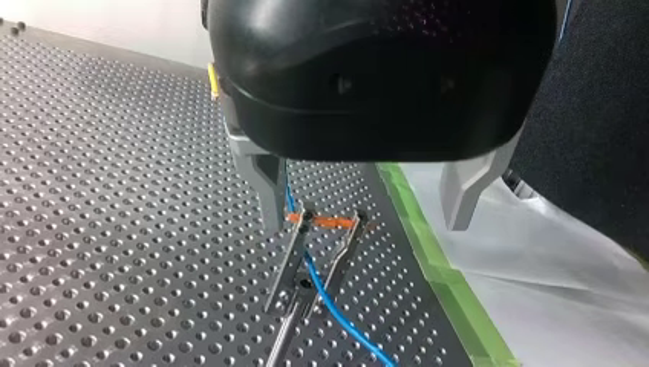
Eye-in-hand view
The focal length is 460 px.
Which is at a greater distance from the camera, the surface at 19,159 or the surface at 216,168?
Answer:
the surface at 216,168
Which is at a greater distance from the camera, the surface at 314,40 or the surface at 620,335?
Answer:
the surface at 620,335
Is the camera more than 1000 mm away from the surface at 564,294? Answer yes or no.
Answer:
no
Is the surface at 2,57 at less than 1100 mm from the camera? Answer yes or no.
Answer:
yes
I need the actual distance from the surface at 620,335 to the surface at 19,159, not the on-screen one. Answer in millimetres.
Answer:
643 mm
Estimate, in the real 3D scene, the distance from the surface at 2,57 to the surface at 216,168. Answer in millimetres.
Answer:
332 mm
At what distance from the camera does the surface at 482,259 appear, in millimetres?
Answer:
554 mm
